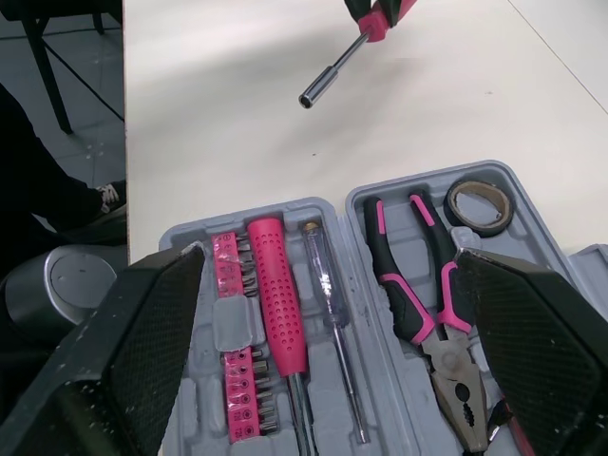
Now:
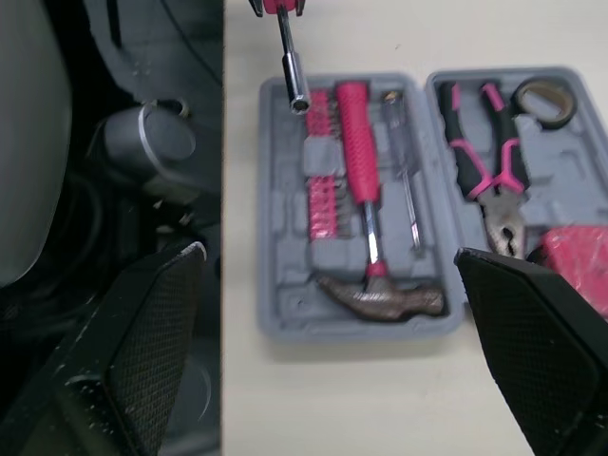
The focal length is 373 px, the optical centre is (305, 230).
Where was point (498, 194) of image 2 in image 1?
[444, 336]
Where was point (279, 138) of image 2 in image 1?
hidden
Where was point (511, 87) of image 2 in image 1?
[441, 192]
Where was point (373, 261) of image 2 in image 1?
out of view
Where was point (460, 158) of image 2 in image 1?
[394, 297]
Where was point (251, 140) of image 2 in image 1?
hidden
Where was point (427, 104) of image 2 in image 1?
[350, 233]
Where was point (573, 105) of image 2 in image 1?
[510, 205]
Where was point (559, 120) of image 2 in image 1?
[498, 225]
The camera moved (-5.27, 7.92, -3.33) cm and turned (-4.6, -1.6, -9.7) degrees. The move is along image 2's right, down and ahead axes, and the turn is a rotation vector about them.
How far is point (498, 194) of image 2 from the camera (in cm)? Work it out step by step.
Match in image 1: (444, 336)
Lens distortion: small
Without the rotation = (444, 336) rotated by (4.6, 1.6, 9.7) degrees = (436, 328)
Disparity in y = 328 - 194 = 134 px
Pixels from centre = 328 - 230 = 98 px
Depth = (focal length * move down - pixels from centre * move ahead) / disparity = (373 * 7.92 - 98 * (-3.33)) / 134 = (2954.16 - (-326.34)) / 134 = 3280.5 / 134 = 24.5 cm
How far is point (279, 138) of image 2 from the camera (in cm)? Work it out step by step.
Match in image 1: hidden, so can't triangulate
Estimated depth ~ 27.7 cm
